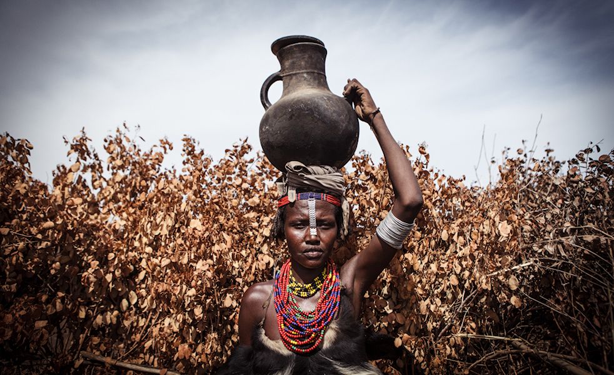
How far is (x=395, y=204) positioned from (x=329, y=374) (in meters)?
1.08

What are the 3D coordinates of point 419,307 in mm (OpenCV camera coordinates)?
(820, 875, 3027)

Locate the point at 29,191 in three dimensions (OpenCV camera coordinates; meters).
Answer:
(-2.53, 0.04, 3.79)

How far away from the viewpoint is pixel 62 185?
4.14 metres

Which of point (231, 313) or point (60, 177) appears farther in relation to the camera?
point (60, 177)

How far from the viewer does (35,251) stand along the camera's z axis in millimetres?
3789

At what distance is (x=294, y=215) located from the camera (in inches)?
106

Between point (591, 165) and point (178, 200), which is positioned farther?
point (178, 200)

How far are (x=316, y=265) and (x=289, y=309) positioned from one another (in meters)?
0.32

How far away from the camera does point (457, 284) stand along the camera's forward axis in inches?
130

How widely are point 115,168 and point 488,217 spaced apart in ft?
13.0

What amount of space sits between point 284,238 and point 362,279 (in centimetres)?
65

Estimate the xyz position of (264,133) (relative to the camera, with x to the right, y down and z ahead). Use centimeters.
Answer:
(-27, -35, 267)

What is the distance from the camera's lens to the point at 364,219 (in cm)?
339

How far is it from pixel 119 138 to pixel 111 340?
232cm

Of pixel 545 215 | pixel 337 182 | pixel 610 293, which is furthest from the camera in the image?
pixel 545 215

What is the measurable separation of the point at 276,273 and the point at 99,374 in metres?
2.14

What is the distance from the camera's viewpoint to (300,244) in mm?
2645

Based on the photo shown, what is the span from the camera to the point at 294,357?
2.52m

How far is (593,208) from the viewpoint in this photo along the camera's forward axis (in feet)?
11.3

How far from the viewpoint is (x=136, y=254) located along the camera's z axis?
381cm

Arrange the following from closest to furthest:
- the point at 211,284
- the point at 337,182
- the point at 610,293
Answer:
the point at 610,293, the point at 337,182, the point at 211,284

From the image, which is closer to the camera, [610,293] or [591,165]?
[610,293]
